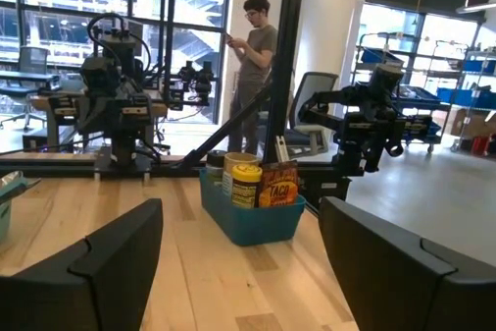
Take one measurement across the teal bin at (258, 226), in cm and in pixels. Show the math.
Real span ≈ 17.7 cm
Opposite edges: (202, 202), (296, 227)
Apparent span = √((296 − 202)² + (227 − 202)²) = 97 px
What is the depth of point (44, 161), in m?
0.73
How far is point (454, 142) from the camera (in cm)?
486.9
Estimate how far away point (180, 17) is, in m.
4.50
